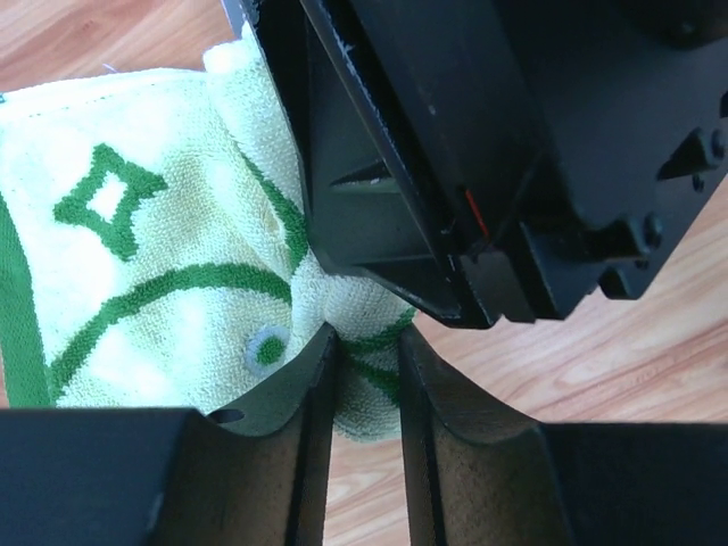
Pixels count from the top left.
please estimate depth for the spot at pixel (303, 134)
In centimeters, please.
9.7 cm.

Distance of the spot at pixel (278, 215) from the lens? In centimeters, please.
13.4 cm.

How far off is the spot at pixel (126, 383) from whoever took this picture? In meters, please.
0.153 m.

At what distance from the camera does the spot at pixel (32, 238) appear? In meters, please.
0.152 m.

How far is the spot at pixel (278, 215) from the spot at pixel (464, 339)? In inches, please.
3.1 in.

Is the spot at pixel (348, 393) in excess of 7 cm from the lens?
Yes.

